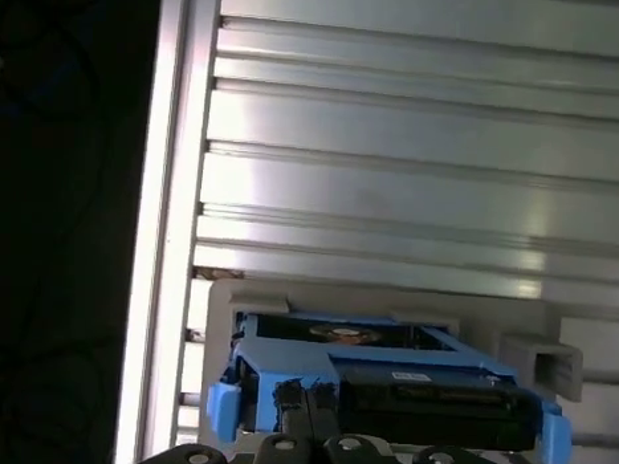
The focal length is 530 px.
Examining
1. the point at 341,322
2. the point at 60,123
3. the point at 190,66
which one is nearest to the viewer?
the point at 341,322

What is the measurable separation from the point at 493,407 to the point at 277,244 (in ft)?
0.577

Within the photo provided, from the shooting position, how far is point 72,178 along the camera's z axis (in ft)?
3.616

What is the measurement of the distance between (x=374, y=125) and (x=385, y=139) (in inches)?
0.45

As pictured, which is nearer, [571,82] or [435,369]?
[435,369]

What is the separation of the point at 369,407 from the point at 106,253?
41.00 inches

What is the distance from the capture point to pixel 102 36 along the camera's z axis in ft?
3.639

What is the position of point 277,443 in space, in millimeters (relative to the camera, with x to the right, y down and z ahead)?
(-7, 46, 115)

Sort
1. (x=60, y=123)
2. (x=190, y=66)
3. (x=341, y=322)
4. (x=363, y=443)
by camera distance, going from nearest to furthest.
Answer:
(x=363, y=443), (x=341, y=322), (x=190, y=66), (x=60, y=123)

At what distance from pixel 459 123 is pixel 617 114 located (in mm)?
101

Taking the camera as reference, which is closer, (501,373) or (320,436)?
(320,436)

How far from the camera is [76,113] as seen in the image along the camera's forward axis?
3.619 feet

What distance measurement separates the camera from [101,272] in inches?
43.66

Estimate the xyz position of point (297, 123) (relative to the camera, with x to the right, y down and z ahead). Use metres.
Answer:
(-0.008, -0.068, 0.329)

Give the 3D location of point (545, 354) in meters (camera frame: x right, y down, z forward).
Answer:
(0.136, 0.071, 0.317)

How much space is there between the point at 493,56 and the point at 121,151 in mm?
940

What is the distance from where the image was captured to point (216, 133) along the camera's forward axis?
1.063ft

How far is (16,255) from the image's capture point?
109.0 centimetres

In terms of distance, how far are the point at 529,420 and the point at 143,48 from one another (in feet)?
3.731

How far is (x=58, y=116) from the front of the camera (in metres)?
1.099

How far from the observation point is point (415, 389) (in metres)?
0.180

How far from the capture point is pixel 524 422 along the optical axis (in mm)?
181

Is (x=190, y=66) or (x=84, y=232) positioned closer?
(x=190, y=66)
